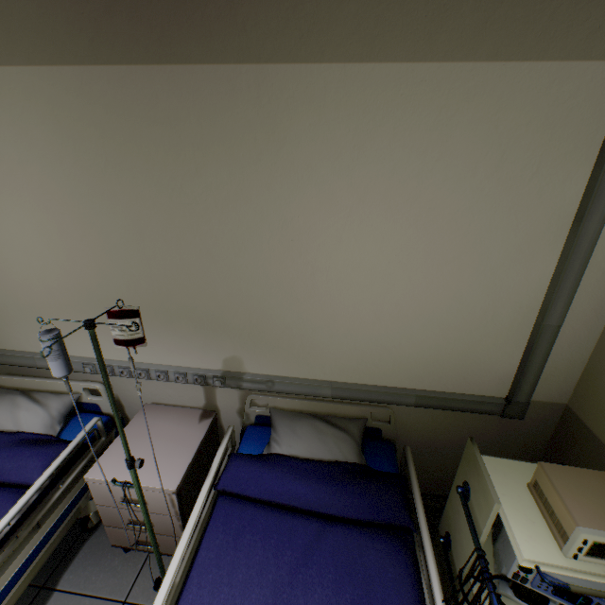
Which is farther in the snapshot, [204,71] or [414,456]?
[414,456]

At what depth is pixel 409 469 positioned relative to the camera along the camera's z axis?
162 cm

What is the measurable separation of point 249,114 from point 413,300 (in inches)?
47.2

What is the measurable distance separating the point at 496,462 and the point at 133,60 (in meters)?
2.23

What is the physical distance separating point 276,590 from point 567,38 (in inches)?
95.0

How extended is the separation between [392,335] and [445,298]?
0.34 meters

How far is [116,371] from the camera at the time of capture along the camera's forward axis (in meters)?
2.00

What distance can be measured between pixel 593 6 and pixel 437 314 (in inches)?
50.7

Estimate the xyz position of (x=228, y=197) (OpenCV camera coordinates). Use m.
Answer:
(-0.37, -0.53, 1.51)

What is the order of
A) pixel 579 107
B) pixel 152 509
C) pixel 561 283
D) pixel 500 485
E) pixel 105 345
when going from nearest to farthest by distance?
pixel 500 485
pixel 579 107
pixel 561 283
pixel 152 509
pixel 105 345

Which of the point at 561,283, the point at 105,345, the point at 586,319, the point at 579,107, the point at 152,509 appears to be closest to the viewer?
the point at 579,107

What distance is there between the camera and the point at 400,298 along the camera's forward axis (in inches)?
63.5

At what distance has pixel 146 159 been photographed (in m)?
1.48

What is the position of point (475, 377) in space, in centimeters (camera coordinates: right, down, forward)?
(100, 43, 175)

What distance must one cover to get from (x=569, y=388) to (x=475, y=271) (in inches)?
36.4

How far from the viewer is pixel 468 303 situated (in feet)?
5.18

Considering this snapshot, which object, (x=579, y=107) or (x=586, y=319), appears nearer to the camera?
(x=579, y=107)

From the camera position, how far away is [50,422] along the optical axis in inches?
74.0

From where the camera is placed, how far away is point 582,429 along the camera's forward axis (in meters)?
1.62

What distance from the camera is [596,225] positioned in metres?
1.32

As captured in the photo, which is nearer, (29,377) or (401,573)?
(401,573)

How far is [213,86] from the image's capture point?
133 centimetres

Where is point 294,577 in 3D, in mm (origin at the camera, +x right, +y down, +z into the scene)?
(-34, 1145, 1262)
